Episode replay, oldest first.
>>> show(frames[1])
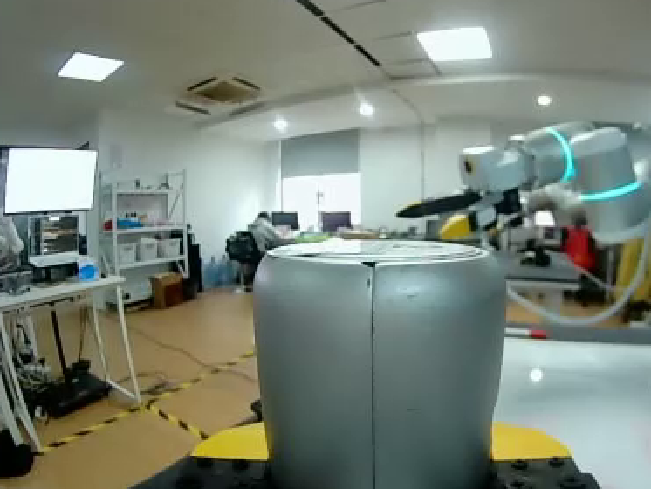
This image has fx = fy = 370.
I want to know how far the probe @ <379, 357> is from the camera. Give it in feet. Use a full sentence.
In this image, the depth of the probe @ <379, 357> is roughly 0.2ft.
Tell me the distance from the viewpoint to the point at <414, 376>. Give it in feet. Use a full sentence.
In camera coordinates, the point at <414, 376> has a depth of 0.2ft.
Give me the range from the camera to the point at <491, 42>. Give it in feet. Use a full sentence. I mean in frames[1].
The scene depth at the point at <491, 42> is 8.9ft.
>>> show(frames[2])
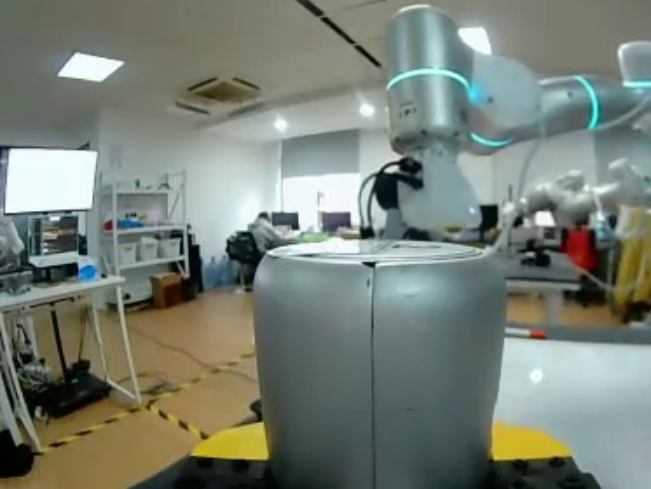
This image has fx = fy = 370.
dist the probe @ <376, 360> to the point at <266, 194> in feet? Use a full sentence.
The estimated distance from the point at <266, 194> to the probe @ <376, 360> is 20.1ft.
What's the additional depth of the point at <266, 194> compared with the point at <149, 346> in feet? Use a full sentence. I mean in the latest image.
With the point at <149, 346> set to zero depth, the point at <266, 194> sits at 10.5ft.
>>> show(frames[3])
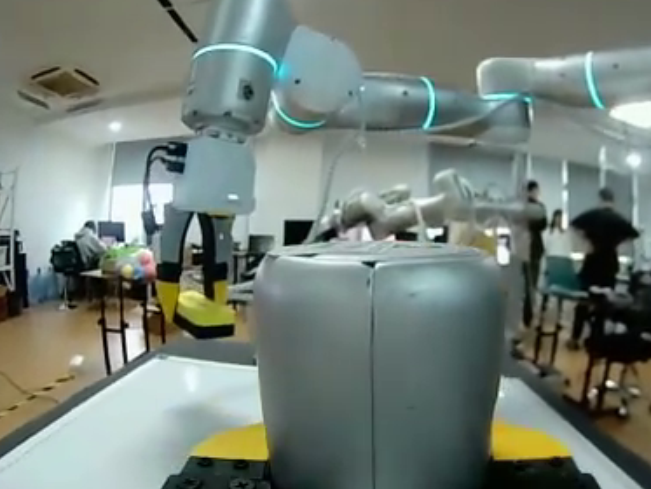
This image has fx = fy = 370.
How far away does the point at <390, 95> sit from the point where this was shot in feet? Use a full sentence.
The distance from the camera to the point at <390, 95> is 1.7ft.
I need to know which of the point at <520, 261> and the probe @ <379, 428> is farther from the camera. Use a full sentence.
Of the point at <520, 261> and the probe @ <379, 428>, the more distant from the viewpoint is the point at <520, 261>.
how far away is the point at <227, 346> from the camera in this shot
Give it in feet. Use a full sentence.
Seen from the camera, the point at <227, 346> lies at a depth of 2.2ft.
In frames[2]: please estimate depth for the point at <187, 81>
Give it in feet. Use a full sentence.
The point at <187, 81> has a depth from the camera of 12.1ft.
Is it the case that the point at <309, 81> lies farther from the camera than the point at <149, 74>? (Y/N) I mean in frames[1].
Y
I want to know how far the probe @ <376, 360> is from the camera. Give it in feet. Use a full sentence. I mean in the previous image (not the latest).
The probe @ <376, 360> sits 0.2ft from the camera.
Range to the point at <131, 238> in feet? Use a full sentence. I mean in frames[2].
The distance from the camera to the point at <131, 238> is 14.2ft.
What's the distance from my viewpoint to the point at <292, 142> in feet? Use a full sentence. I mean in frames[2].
The estimated depth of the point at <292, 142> from the camera is 18.7ft.
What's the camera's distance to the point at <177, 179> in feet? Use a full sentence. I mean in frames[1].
The distance from the camera to the point at <177, 179> is 16.2ft.
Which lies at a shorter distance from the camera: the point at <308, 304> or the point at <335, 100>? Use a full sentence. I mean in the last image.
Comparing how far the point at <308, 304> and the point at <335, 100> are from the camera, the nearer is the point at <308, 304>.
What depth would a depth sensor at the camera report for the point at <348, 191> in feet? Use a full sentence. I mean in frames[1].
The point at <348, 191> lies at roughly 17.4ft from the camera.
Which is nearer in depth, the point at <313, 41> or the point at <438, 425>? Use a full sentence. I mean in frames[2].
Comparing how far the point at <313, 41> and the point at <438, 425> are from the camera, the nearer is the point at <438, 425>.
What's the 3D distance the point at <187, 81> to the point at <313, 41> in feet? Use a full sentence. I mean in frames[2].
As the crow flies, the point at <187, 81> to the point at <313, 41> is 5.2ft.
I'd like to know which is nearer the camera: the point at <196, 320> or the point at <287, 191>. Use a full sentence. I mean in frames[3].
Between the point at <196, 320> and the point at <287, 191>, the one that comes first in depth is the point at <196, 320>.
